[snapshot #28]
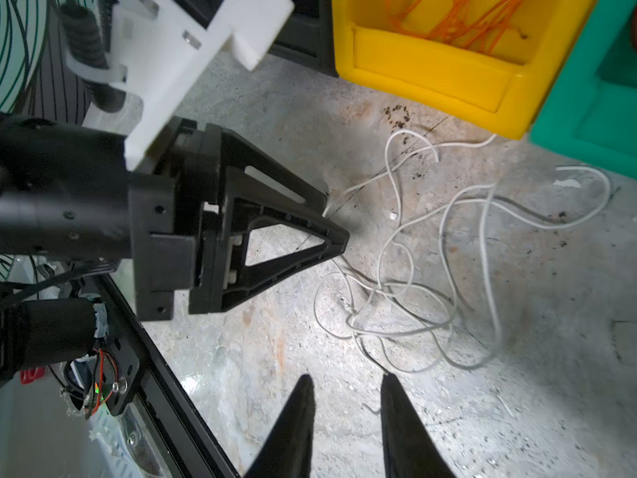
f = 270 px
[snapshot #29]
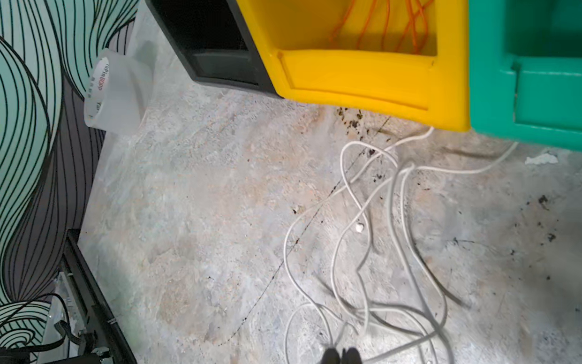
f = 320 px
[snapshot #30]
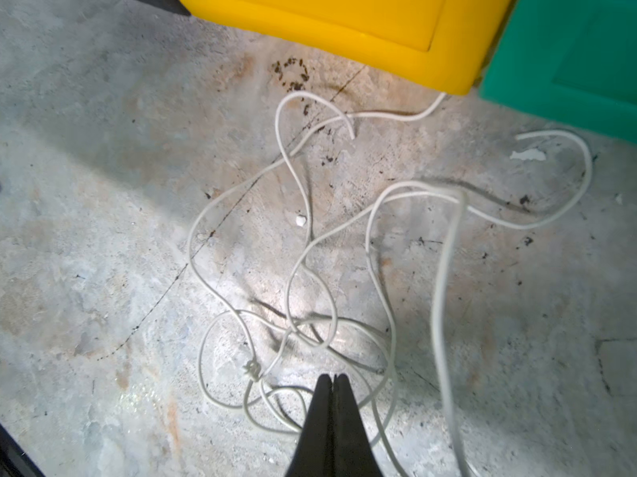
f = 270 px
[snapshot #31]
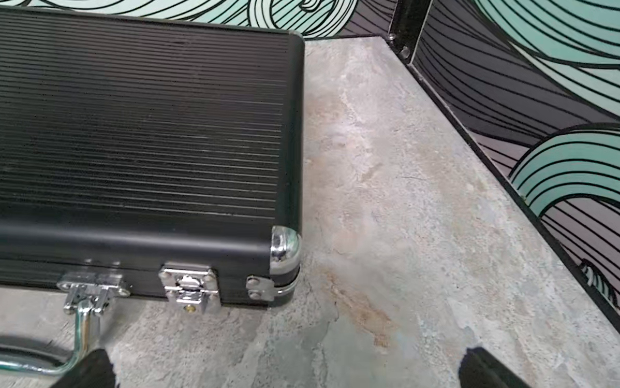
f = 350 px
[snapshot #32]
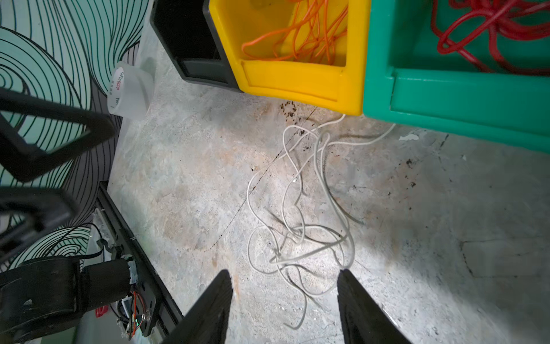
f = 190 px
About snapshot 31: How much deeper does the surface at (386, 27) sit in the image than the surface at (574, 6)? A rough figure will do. 195 mm.
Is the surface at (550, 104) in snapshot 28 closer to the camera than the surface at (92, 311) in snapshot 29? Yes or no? Yes.
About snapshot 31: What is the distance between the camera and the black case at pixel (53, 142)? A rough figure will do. 181 mm.
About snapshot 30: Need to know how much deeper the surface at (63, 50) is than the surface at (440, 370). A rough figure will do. 78 mm.
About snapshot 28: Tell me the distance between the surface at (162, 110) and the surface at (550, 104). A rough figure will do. 156 mm.
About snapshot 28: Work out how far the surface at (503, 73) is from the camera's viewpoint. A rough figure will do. 111 mm.
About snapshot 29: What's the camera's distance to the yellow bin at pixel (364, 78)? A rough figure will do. 143 mm.
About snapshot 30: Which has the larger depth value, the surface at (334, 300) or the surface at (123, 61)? The surface at (123, 61).
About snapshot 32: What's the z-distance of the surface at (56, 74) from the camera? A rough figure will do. 409 mm.
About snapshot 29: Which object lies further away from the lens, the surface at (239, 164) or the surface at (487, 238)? The surface at (239, 164).
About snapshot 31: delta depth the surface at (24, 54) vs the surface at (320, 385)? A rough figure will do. 37 mm.
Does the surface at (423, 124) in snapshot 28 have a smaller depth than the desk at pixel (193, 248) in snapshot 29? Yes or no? Yes.
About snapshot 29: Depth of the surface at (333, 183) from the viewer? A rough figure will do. 200 mm.
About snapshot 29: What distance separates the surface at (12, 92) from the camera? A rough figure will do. 528 mm.
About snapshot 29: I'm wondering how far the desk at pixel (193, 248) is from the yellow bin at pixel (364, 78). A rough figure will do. 233 mm.
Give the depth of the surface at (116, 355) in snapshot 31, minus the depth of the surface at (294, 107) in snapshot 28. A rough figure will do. -51 mm.
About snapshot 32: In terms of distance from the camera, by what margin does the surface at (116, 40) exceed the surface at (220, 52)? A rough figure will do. 290 mm.
